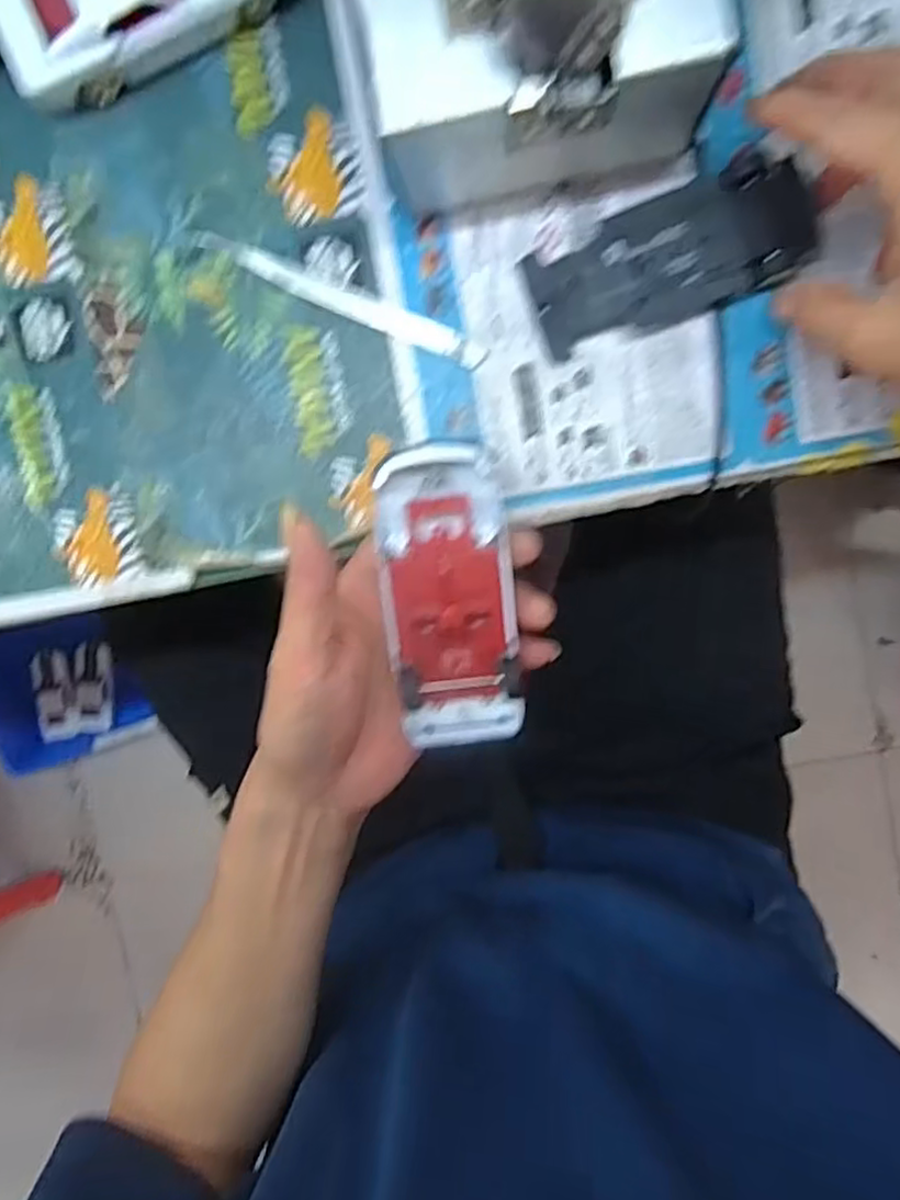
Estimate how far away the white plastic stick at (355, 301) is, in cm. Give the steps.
Edges: (195, 240), (485, 360)
Real span ≈ 14.4 cm
Span in pixels = √((485 − 195)² + (360 − 240)²) = 314 px
Focal length ≈ 740 px
Distance = focal length × real span ÷ span in pixels = 740 × 14.4 ÷ 314 = 33.9 cm
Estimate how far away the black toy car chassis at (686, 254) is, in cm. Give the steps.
Edges: (538, 324), (812, 195)
Real span ≈ 13.2 cm
Span in pixels = √((812 − 538)² + (324 − 195)²) = 303 px
Distance = focal length × real span ÷ span in pixels = 740 × 13.2 ÷ 303 = 32.2 cm
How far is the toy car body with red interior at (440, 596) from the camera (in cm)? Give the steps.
Edges: (430, 442), (467, 744)
Real span ≈ 13.1 cm
Span in pixels = √((467 − 430)² + (744 − 442)²) = 304 px
Distance = focal length × real span ÷ span in pixels = 740 × 13.1 ÷ 304 = 31.9 cm
